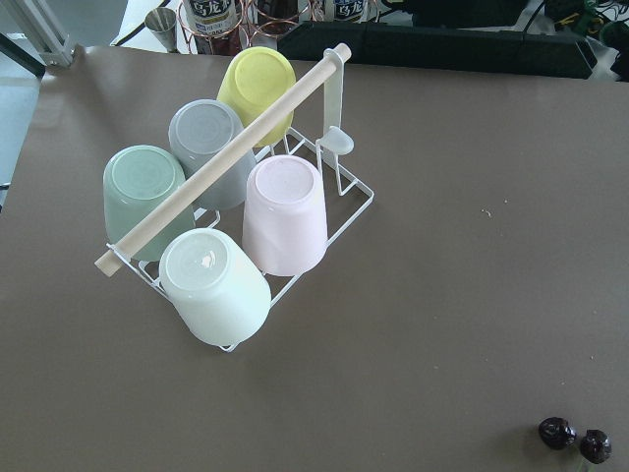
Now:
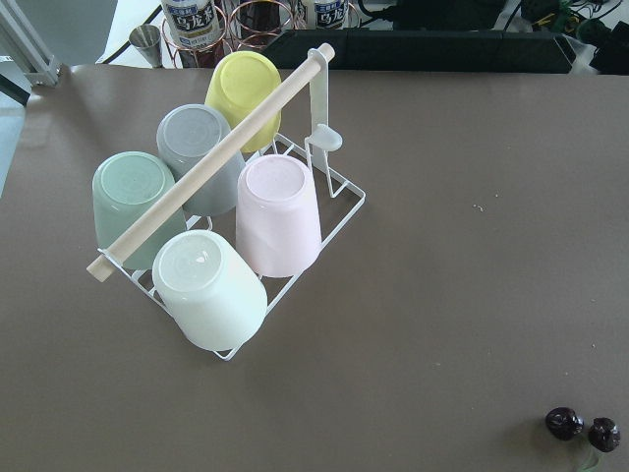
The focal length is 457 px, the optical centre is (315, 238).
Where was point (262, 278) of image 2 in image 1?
[267, 275]
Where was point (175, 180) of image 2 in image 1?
[185, 177]
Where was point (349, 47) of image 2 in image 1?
[366, 42]
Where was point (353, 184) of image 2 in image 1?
[362, 183]
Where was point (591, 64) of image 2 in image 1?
[612, 68]
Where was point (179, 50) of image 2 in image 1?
[194, 35]
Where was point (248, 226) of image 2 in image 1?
[255, 226]
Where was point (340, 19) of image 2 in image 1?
[359, 12]
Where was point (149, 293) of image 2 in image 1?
[155, 284]
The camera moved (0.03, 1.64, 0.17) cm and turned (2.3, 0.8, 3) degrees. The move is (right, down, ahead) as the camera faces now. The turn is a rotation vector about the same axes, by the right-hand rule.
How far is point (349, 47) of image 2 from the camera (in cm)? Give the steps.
In image 1: (366, 42)
Lens distortion: small
With the camera's turn undone = (366, 42) rotated by (-2.3, -0.8, -3) degrees = (349, 61)
Shift in y = 61 - 47 = 14 px
Pixels from centre = 61 - 238 = -177 px
Depth = (focal length * move down - pixels from centre * move ahead) / shift = (457 * 1.64 - (-177) * 0.17) / 14 = (749.48 - (-30.09)) / 14 = 779.57 / 14 = 55.7 cm
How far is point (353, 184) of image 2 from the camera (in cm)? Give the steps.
In image 1: (362, 183)
Lens distortion: small
With the camera's turn undone = (362, 183) rotated by (-2.3, -0.8, -3) degrees = (353, 199)
Shift in y = 199 - 184 = 15 px
Pixels from centre = 199 - 238 = -39 px
Depth = (focal length * move down - pixels from centre * move ahead) / shift = (457 * 1.64 - (-39) * 0.17) / 15 = (749.48 - (-6.63)) / 15 = 756.11 / 15 = 50.4 cm
